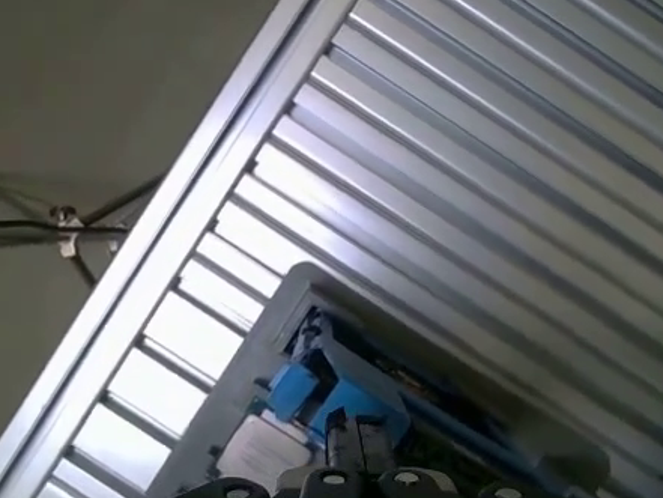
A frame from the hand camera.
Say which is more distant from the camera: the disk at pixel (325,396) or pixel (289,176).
Pixel (289,176)
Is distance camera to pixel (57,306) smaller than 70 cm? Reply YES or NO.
NO
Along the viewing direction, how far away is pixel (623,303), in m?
Approx. 0.344 m
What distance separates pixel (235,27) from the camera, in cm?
Approx. 104.6 cm
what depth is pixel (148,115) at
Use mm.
Approx. 1049 mm
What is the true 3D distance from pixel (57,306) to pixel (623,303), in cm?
Approx. 97.5 cm
